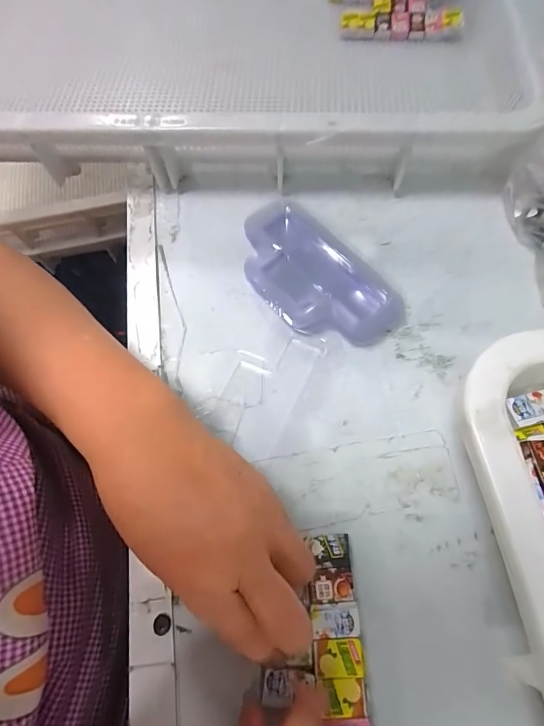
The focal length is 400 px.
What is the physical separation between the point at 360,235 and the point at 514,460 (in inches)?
8.41

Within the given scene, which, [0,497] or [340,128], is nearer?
[0,497]

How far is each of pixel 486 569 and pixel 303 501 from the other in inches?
4.34

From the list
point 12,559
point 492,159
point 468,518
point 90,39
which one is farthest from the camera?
point 90,39

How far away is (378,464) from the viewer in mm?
258

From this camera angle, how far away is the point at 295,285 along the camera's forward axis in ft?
0.988

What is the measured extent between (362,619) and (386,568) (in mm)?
30

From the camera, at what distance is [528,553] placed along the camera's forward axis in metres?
0.185

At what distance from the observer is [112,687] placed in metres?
0.247

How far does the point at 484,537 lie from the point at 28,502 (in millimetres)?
246

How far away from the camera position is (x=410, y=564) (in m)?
0.233

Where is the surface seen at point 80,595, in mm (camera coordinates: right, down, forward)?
(-121, 147, 253)

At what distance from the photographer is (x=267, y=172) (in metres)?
0.356

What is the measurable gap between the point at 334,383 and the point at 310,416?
1.21 inches

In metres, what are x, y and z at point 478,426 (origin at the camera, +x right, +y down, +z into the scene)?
(0.101, 0.031, 0.196)

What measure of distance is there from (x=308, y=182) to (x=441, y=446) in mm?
248

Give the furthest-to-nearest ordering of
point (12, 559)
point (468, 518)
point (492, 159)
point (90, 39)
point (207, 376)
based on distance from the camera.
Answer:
point (90, 39) → point (492, 159) → point (207, 376) → point (468, 518) → point (12, 559)

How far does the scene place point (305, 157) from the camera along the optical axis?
33.3cm

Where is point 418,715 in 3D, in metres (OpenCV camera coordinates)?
(0.075, 0.180, 0.204)

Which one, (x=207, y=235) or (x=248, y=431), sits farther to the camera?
(x=207, y=235)

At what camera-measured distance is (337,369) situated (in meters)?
0.287

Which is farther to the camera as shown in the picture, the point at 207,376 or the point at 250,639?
the point at 207,376

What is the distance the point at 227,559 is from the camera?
0.173 m
